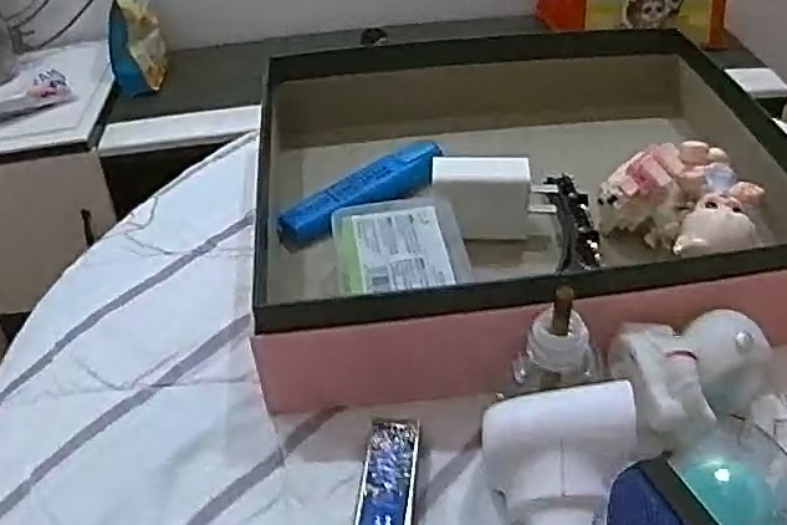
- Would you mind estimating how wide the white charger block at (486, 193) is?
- 46 mm
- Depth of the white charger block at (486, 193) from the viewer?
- 365 mm
